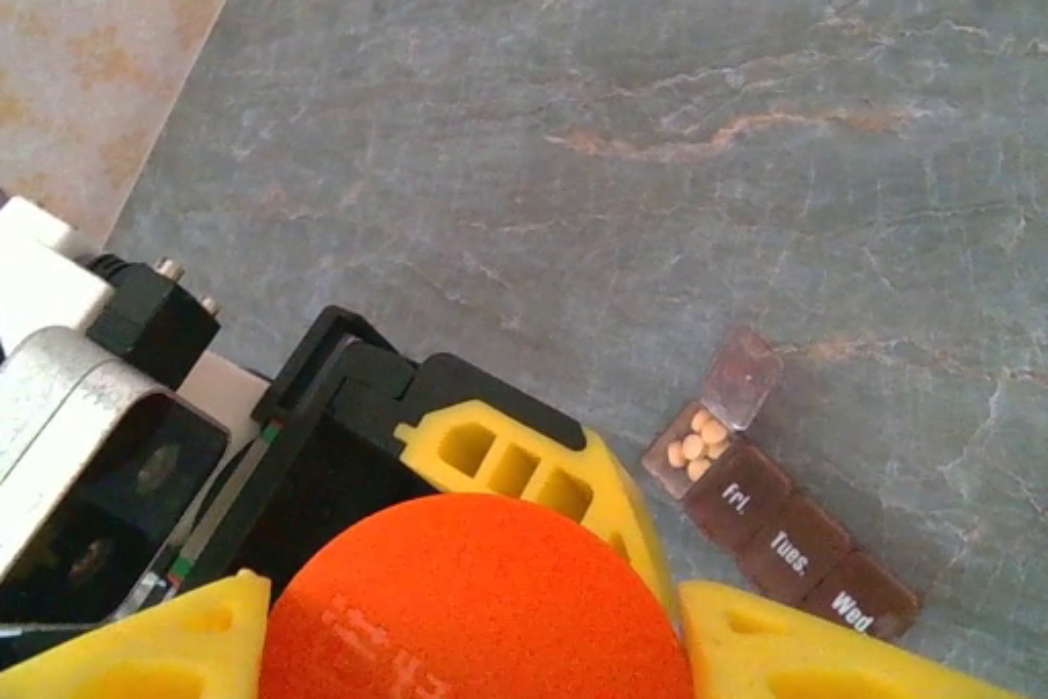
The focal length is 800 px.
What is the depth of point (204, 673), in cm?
6.9
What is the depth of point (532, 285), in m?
0.419
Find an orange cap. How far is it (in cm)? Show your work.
Pixel: (468, 665)
Opposite edges: (263, 656), (683, 656)
Span in pixels = 683 − 263 = 420 px
Actual span ≈ 3.9 cm
Depth = focal length × actual span ÷ span in pixels = 800 × 3.9 ÷ 420 = 7.4 cm
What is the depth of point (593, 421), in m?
0.385
